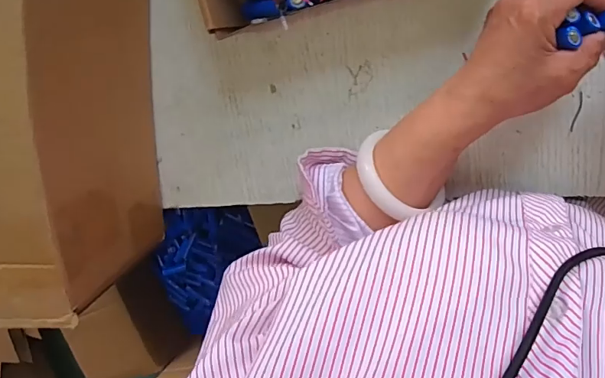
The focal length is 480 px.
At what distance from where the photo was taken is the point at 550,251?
0.755ft

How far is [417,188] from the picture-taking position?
0.321 m

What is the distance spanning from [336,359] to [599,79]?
0.285m

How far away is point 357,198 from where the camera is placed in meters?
0.334

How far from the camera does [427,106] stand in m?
0.298

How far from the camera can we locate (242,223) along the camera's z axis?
0.702 metres

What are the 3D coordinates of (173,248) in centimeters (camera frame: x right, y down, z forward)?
(-21.9, 9.7, 77.6)

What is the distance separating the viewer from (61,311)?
12.51 inches

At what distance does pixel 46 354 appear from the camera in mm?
2023

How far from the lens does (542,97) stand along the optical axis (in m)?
0.254

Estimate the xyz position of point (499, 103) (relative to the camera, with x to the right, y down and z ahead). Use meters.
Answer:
(0.117, -0.053, 0.265)

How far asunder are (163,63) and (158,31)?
0.030 meters

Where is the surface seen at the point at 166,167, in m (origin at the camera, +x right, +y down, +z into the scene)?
(-0.131, -0.022, 0.444)

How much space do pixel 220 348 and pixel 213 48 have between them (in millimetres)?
256

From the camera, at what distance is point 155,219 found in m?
0.443
